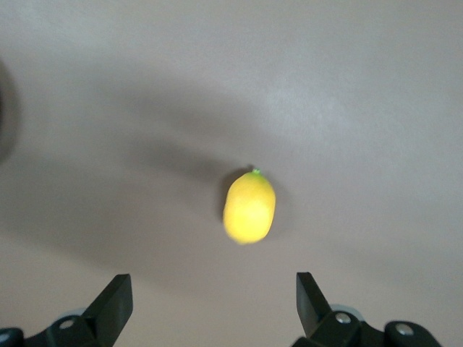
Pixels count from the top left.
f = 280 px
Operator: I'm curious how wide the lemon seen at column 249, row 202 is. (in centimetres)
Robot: 6 centimetres
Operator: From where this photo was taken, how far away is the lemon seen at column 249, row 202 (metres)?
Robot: 0.31 metres
